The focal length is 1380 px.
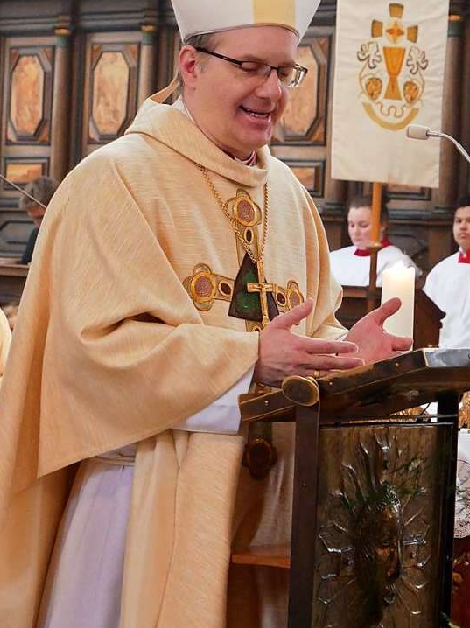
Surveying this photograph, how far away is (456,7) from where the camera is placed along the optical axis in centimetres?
962

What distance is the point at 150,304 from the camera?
2613 mm

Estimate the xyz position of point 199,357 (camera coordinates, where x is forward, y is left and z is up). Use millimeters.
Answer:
(2522, 64, -79)

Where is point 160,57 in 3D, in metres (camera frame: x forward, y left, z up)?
(10.91, 0.59, 2.05)

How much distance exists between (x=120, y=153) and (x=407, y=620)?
107 centimetres

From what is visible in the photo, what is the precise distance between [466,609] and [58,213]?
158 centimetres

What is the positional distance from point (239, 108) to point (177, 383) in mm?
580

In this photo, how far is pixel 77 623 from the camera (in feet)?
8.95

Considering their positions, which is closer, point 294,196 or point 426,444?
point 426,444

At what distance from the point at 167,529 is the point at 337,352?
47cm

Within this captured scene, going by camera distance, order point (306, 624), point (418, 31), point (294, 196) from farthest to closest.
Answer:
point (418, 31) > point (294, 196) > point (306, 624)

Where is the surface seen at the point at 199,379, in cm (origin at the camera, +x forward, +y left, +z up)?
(251, 6, -12)

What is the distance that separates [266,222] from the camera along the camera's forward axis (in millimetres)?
2954

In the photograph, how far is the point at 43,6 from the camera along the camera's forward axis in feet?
37.1

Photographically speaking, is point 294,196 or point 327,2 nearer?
point 294,196

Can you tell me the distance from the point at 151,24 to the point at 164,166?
8.29m

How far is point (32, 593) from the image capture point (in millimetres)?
2790

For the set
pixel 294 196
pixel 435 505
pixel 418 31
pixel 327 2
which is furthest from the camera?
pixel 327 2

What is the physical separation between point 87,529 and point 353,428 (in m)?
0.69

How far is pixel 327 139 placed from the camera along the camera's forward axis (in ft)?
33.3

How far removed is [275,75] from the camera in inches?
106

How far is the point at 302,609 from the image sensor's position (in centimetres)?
216

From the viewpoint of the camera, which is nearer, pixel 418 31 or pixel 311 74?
pixel 418 31
